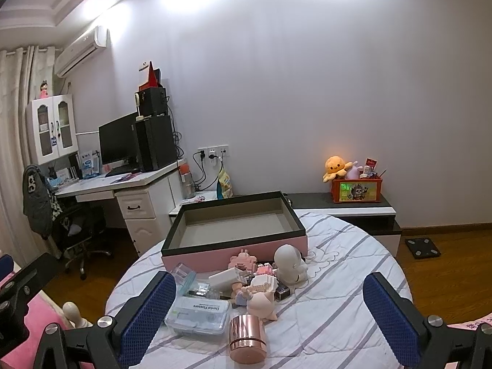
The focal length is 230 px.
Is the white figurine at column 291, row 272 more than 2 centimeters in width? Yes
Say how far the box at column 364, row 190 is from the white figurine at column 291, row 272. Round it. Around 1.18 meters, point to point.
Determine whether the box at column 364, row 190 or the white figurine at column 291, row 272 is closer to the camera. the white figurine
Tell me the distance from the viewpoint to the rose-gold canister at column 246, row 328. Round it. Close to 0.25 meters.
